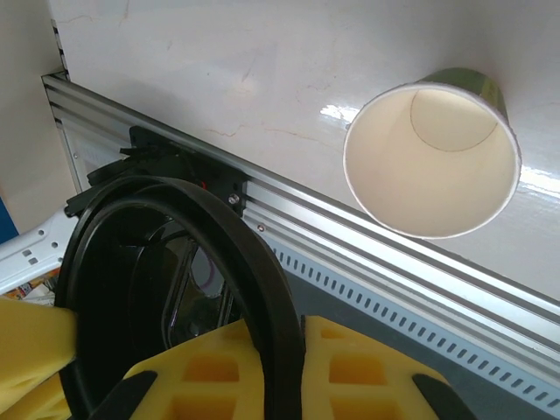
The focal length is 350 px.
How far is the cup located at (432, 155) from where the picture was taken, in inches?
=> 11.0 in
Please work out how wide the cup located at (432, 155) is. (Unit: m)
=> 0.085 m
